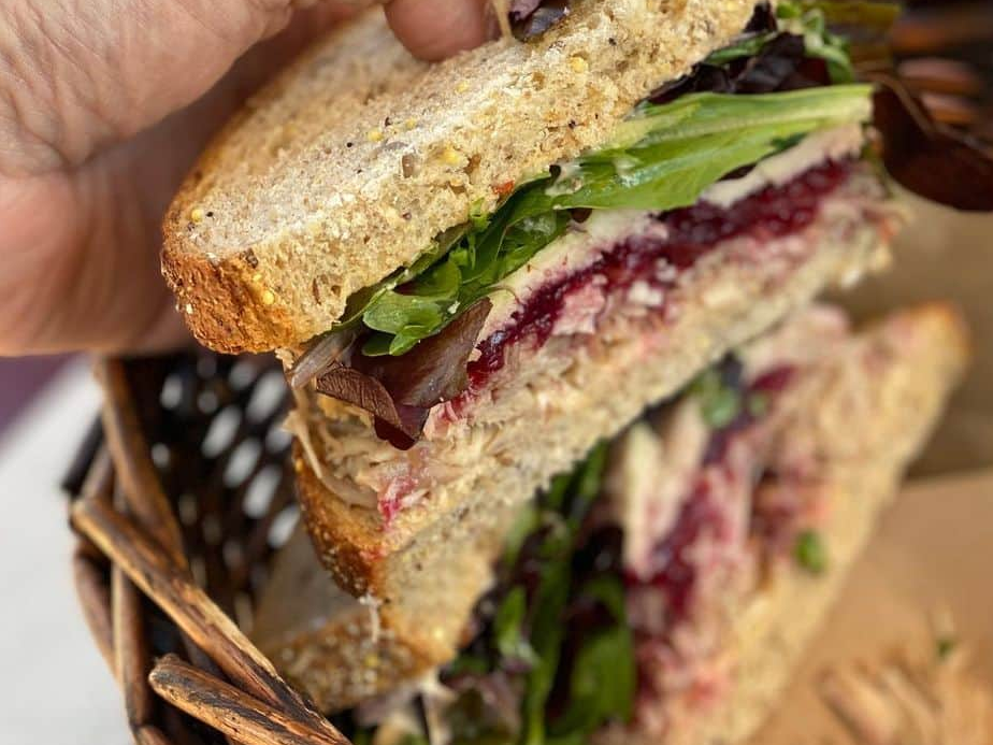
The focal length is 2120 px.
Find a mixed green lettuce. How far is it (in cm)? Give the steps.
Location: (595, 182)
Endpoints: (349, 320), (861, 84)
Size in pixels = sqrt((861 - 349)^2 + (320 - 84)^2) = 564 px
Actual size: about 9.1 cm
Distance from the camera = focal length * actual size / size in pixels = 2120 * 9.1 / 564 = 34.2 cm
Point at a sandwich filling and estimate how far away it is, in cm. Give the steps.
Location: (631, 215)
Endpoints: (324, 401), (886, 53)
Size in pixels = sqrt((886 - 324)^2 + (401 - 53)^2) = 661 px
Actual size: about 11.0 cm
Distance from the camera = focal length * actual size / size in pixels = 2120 * 11.0 / 661 = 35.3 cm
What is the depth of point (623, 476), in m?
0.388
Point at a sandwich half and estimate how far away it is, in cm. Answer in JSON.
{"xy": [541, 221], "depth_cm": 33.9}
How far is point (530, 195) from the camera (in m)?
0.336
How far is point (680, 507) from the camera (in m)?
0.398
